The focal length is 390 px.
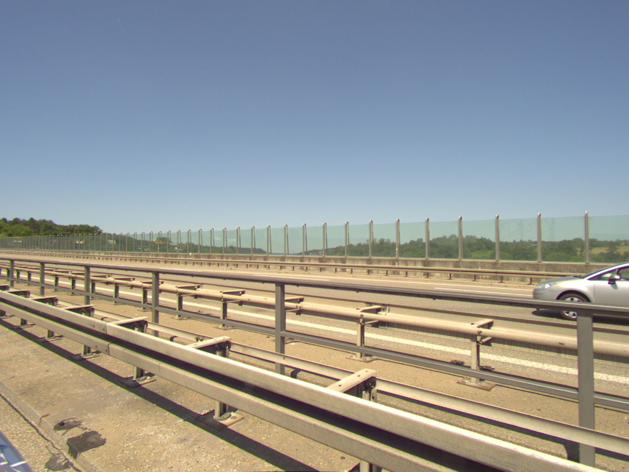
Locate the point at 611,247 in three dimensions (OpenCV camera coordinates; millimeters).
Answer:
(13826, 513, 18957)

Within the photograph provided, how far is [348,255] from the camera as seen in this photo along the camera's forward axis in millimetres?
27914

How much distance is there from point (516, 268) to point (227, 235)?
2475 centimetres

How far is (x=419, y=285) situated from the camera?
20022 millimetres

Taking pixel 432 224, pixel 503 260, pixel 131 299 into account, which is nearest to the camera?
pixel 131 299

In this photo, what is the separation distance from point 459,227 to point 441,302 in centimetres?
1203

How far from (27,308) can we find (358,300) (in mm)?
9074

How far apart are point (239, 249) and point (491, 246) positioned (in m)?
21.3

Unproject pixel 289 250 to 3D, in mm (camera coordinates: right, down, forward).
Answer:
(-2081, 1128, 31915)

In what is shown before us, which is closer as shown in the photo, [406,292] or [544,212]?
[406,292]

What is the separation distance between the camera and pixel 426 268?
23008 millimetres

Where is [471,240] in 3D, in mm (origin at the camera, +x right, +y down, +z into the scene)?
(9001, 259, 22990)

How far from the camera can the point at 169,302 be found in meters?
10.5

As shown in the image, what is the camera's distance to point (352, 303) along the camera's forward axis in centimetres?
1154

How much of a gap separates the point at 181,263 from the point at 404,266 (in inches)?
932

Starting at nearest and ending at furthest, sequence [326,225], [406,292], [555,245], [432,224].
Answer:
1. [406,292]
2. [555,245]
3. [432,224]
4. [326,225]

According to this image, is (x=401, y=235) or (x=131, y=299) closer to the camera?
(x=131, y=299)

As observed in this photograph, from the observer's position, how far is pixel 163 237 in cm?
4385

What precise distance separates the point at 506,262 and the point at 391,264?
6.77 meters

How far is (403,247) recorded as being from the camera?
2529 centimetres

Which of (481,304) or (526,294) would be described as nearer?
(481,304)

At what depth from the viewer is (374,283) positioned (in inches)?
836

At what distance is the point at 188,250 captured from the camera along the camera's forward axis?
40.4 meters
